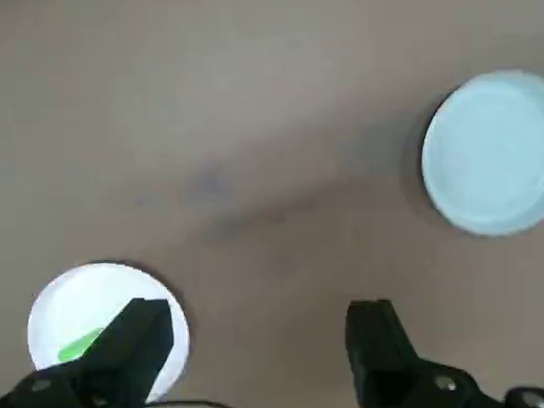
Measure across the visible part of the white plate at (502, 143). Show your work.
Actual size ≈ 18.7 cm
Opposite edges: (501, 72), (501, 234)
Apparent size = 234 − 72 = 162 px
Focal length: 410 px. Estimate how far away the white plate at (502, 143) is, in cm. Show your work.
Depth = focal length × actual size / apparent size = 410 × 18.7 / 162 = 47.3 cm
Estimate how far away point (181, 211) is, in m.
0.47
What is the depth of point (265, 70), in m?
0.45
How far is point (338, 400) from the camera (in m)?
0.51
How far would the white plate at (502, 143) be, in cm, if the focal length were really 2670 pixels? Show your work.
Depth = focal length × actual size / apparent size = 2670 × 18.7 / 162 = 308.2 cm
